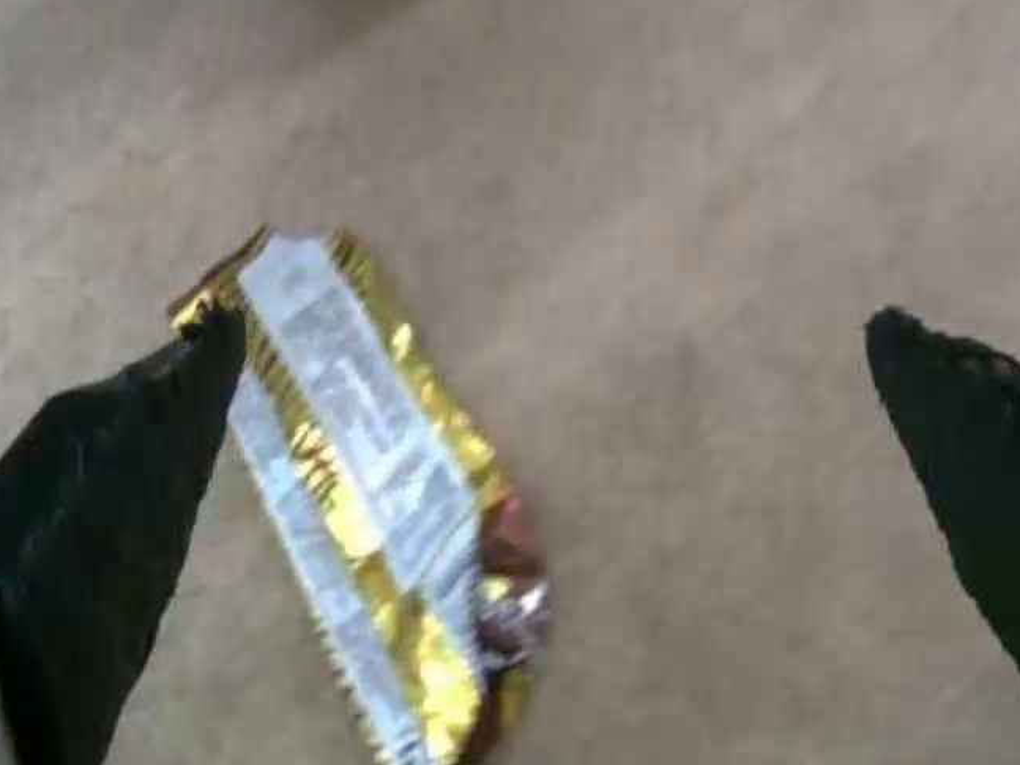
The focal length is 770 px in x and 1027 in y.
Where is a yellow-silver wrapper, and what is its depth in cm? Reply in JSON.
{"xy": [388, 499], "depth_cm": 25.8}
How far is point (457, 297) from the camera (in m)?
0.29
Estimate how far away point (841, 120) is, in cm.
29.6
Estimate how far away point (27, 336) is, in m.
0.33
